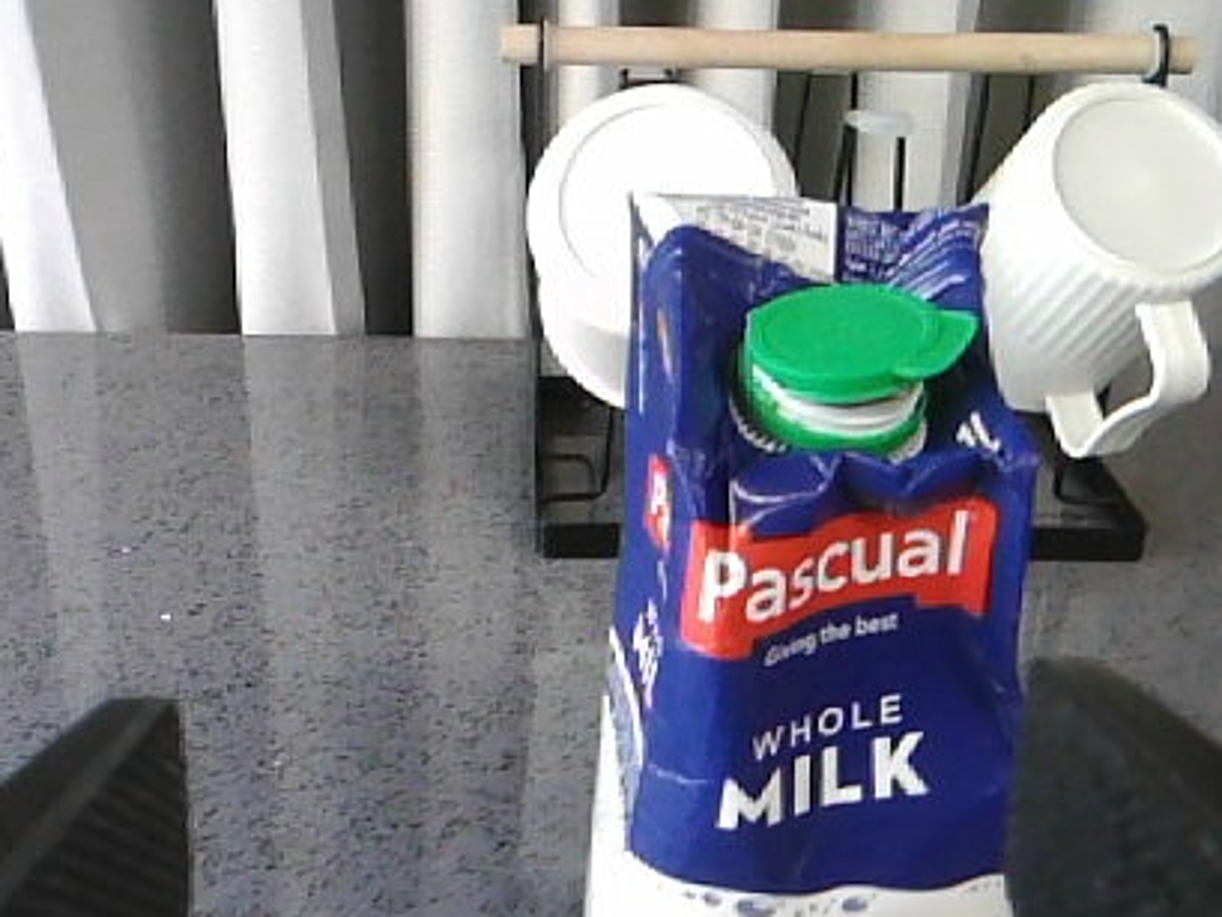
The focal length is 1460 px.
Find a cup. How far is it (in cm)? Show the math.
Pixel: (1121, 201)
Edges: (1107, 83), (1134, 444)
Size in the image = √((1134 − 1107)² + (444 − 83)²) = 362 px
Physical size ≈ 11.8 cm
Depth = focal length × physical size ÷ size in the image = 1460 × 11.8 ÷ 362 = 47.6 cm
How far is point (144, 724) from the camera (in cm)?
9.9
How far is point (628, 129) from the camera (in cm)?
46.3
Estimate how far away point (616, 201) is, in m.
0.458
